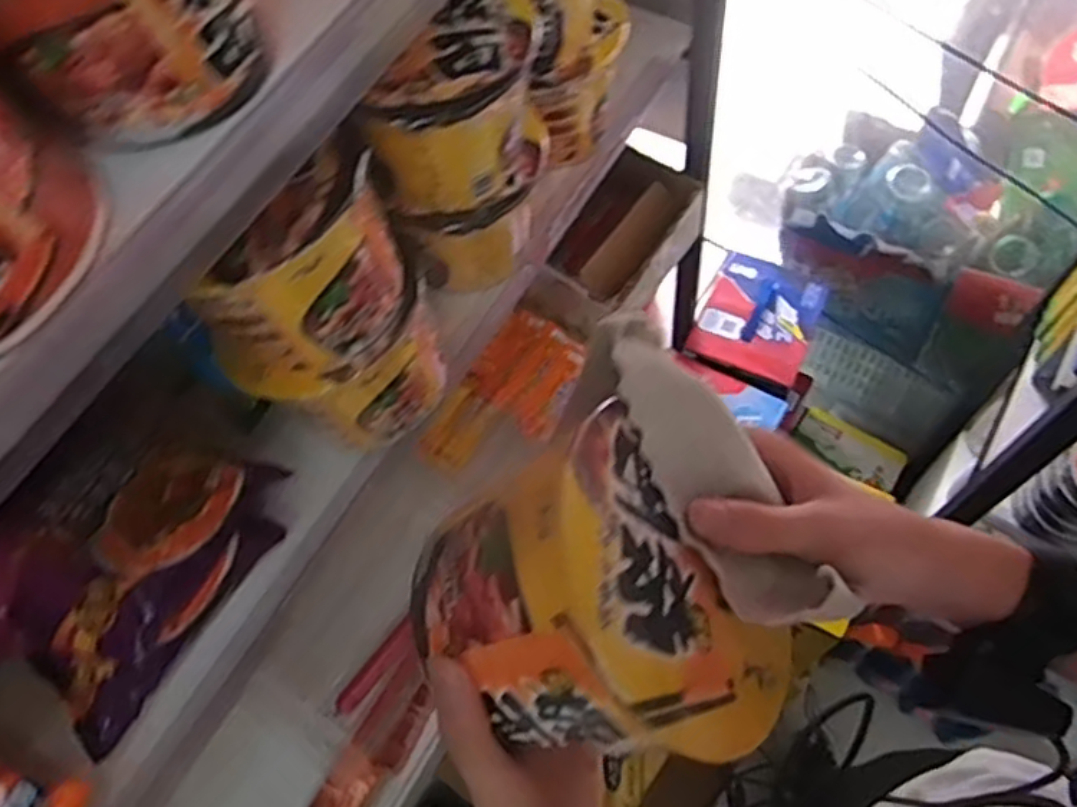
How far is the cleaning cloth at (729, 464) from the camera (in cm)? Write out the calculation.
Edge pixels: (605, 318), (816, 621)
Actual span ≈ 15.5 cm
Span in pixels = √((816 - 605)² + (621 - 318)²) = 369 px
Focal length ≈ 840 px
Depth = focal length × actual span / span in pixels = 840 × 15.5 / 369 = 35.3 cm
